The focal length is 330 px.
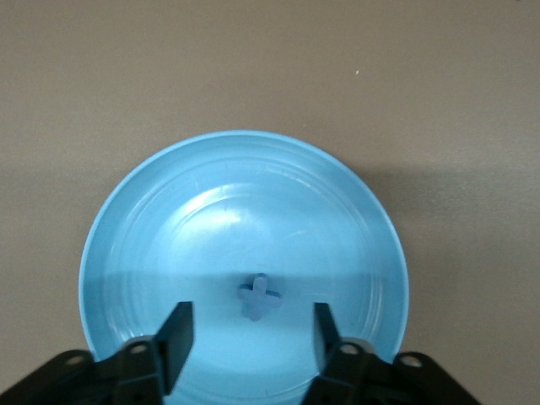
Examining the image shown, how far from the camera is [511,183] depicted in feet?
0.702

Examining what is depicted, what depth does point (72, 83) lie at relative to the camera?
0.707 ft

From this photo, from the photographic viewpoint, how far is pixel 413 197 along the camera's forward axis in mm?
216

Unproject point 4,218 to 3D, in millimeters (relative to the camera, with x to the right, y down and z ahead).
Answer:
(-184, 9, 222)

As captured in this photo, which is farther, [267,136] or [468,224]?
[468,224]

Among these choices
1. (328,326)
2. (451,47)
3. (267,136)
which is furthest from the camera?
(451,47)

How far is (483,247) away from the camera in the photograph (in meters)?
0.217

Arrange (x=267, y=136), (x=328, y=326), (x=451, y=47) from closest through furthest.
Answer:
1. (x=328, y=326)
2. (x=267, y=136)
3. (x=451, y=47)

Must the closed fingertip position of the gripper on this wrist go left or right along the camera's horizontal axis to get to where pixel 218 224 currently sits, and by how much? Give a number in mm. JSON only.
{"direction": "left", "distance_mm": 25}

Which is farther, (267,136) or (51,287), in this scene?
(51,287)

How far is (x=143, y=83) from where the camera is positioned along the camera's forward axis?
214 mm

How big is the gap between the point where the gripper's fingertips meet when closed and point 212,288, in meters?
0.061

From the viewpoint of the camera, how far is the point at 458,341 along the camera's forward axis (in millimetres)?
222

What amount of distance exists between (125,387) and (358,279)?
0.156 metres

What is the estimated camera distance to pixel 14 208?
222 mm

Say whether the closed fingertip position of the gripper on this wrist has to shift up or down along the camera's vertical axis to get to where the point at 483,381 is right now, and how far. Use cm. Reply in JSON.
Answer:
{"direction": "down", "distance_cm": 5.9}

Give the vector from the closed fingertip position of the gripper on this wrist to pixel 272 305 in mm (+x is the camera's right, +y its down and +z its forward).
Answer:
(10, 3, 48)

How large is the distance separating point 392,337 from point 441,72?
17.1cm

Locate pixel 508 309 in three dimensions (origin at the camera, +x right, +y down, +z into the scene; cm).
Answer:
(16.0, 7.0, 22.0)

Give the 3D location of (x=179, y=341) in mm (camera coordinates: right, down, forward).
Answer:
(-39, 56, 135)

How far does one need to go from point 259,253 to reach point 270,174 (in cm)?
5.2

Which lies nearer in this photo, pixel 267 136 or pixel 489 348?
pixel 267 136

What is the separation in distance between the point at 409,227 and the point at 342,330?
0.081 m

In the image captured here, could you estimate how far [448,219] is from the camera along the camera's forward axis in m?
0.216

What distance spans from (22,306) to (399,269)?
254 mm

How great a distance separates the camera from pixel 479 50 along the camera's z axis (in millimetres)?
209

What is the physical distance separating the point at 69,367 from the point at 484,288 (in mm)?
238
